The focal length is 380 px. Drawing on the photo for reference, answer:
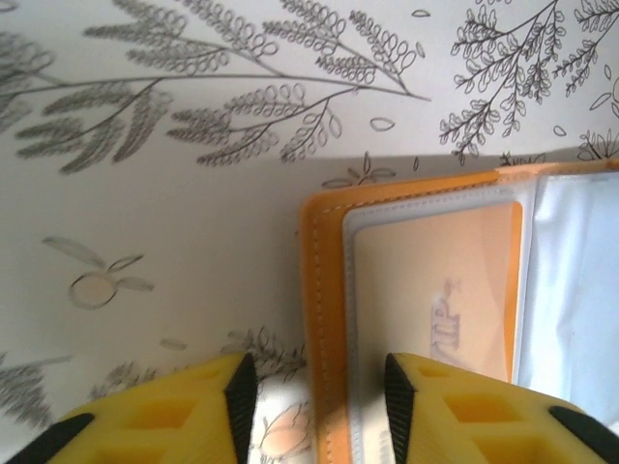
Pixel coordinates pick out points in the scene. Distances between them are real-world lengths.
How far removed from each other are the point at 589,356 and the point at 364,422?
94mm

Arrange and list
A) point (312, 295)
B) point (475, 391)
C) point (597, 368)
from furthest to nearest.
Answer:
1. point (597, 368)
2. point (312, 295)
3. point (475, 391)

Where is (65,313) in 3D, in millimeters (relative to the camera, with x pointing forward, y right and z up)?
(79, -52, -17)

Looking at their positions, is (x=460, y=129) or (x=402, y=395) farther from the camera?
(x=460, y=129)

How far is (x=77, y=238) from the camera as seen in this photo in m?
0.076

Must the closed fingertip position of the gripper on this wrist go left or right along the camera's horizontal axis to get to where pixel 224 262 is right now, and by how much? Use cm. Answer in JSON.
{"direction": "left", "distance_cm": 2.2}

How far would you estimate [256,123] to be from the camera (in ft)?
0.272

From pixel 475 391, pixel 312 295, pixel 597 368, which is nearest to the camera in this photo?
pixel 475 391

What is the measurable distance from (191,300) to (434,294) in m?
0.063

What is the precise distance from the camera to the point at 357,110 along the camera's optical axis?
3.54 inches

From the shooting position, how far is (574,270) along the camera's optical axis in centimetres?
12.5

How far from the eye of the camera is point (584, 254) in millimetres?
126

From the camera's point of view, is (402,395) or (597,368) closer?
(402,395)

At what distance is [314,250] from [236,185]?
2.3 centimetres

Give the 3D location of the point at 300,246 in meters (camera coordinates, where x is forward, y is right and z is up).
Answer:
(0.093, -0.003, -0.003)

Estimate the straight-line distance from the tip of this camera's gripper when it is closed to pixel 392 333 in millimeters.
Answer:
22

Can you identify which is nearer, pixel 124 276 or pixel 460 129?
pixel 124 276

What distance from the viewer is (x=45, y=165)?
0.072 meters

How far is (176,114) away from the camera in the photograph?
7.7 centimetres

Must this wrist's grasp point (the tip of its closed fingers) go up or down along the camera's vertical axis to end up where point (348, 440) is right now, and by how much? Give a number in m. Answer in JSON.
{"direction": "down", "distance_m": 0.023}

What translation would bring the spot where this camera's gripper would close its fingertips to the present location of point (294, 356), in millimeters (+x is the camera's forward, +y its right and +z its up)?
(6, -7, 2)

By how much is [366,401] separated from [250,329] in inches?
1.50

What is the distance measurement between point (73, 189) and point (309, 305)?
0.183 ft

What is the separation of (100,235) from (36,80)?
3.1 centimetres

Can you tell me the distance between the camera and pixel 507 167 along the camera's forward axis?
10.4cm

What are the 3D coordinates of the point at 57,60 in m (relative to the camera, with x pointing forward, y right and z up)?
(0.068, -0.047, 0.032)

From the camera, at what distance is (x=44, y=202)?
0.239ft
